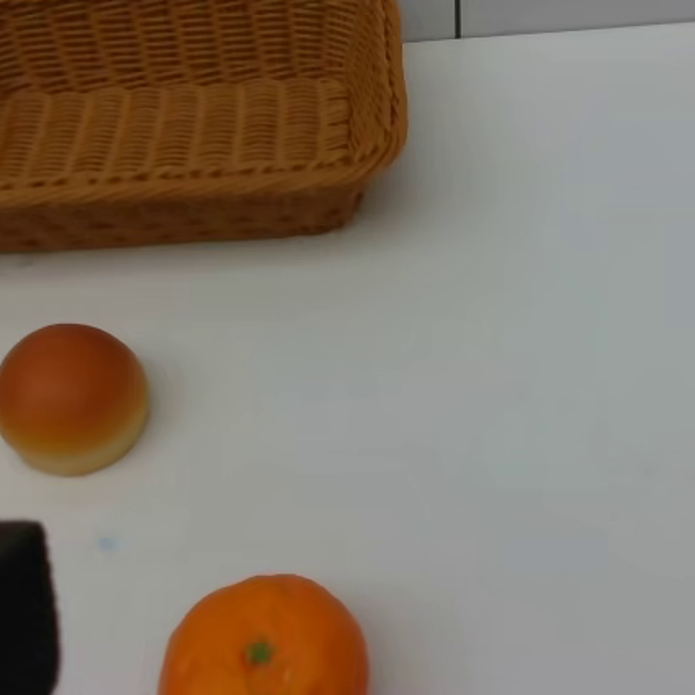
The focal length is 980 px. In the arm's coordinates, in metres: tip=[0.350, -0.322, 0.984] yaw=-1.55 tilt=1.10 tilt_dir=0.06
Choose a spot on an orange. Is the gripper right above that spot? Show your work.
Orange: at (265, 636)
Going straight down, the gripper lands: below the image
Error right in the image ~ -0.061 m
Error up in the image ~ 0.074 m
Image right, in the arm's axes = (cos(yaw), sin(yaw)) = (cos(-1.55), sin(-1.55)) = (0.021, -1.000)
Image up, in the arm's axes = (-sin(yaw), cos(yaw)) = (1.000, 0.021)
Move = error right * image right + error up * image up = -0.061 * (0.021, -1.000) + 0.074 * (1.000, 0.021) = (0.073, 0.063) m
New position = tip + move = (0.350, -0.322) + (0.073, 0.063) = (0.423, -0.259) m
Distance to move = sqrt(0.073**2 + 0.063**2) = 0.096 m
Lined up (within 0.02 m)? 0.096 >= 0.02, so no
